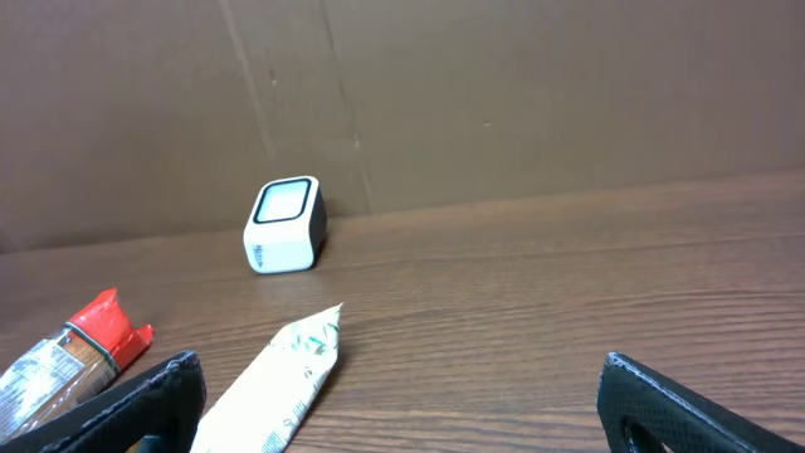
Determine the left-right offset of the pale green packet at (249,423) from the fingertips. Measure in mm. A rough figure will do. Left 104 mm
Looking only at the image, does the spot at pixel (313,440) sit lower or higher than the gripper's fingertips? Lower
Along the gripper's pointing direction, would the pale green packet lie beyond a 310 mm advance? Nope
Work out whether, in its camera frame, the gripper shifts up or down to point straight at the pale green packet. Down
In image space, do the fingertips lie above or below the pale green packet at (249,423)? Above
